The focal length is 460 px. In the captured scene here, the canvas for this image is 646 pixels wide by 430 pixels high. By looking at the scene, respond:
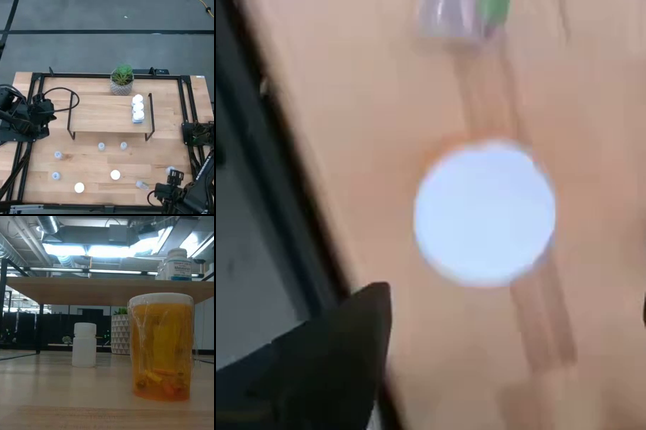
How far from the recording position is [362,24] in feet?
0.634

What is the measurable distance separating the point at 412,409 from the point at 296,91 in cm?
16.5

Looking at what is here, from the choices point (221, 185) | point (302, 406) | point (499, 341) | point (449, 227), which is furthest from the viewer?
point (221, 185)

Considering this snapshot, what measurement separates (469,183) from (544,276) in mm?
101

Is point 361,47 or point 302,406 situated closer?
point 302,406

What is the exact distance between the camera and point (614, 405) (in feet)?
0.799

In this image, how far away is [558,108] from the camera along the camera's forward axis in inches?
7.92

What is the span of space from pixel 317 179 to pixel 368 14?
0.072 meters

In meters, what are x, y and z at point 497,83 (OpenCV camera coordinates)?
(0.029, -0.057, 0.199)

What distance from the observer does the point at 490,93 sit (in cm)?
20.0

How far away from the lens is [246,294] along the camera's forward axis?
0.767 meters

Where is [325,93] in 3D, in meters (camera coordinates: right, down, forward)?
(-0.043, -0.051, 0.201)

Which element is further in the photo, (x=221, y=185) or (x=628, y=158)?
(x=221, y=185)

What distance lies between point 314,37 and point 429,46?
46 mm

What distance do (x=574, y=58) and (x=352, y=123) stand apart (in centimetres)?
9.9

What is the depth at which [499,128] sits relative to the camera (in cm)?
20.4

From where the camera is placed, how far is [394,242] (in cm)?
21.8

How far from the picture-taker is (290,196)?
209 millimetres

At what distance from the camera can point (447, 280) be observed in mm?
223

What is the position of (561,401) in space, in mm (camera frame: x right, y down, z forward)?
(71, 101, 242)

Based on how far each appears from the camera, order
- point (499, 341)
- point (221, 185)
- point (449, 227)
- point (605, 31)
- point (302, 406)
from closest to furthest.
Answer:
point (302, 406) < point (449, 227) < point (605, 31) < point (499, 341) < point (221, 185)

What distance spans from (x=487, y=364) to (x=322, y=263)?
0.318 feet

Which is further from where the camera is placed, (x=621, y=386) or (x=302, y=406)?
(x=621, y=386)
